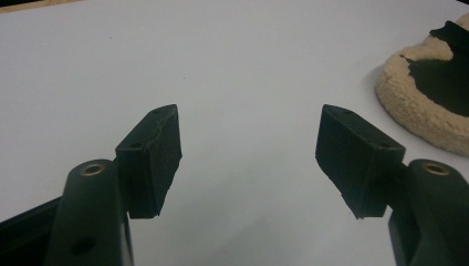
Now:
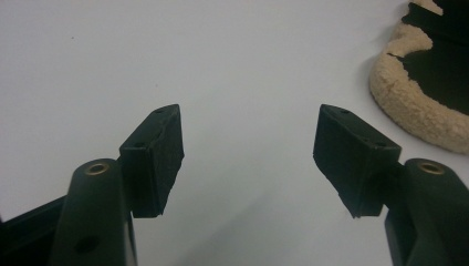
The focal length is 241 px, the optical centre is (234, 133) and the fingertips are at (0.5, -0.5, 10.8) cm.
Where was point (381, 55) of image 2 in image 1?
[391, 57]
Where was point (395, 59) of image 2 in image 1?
[404, 60]
